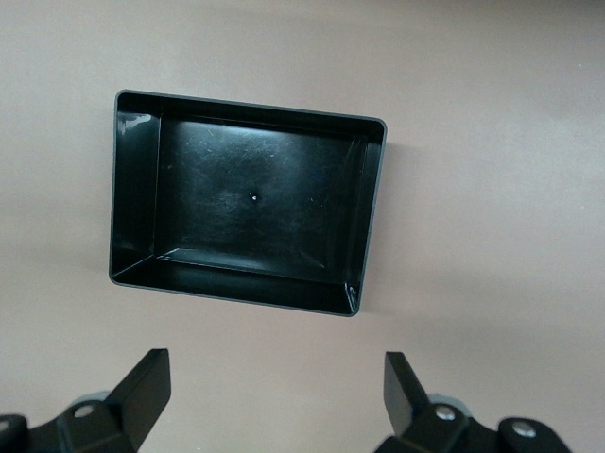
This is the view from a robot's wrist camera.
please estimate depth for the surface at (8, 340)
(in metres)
0.595m
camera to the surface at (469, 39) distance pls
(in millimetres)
487mm
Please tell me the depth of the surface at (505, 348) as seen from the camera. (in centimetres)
55.1cm
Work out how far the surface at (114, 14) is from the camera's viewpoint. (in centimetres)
50.8cm
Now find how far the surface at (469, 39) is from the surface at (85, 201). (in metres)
0.599m
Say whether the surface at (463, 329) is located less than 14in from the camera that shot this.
no
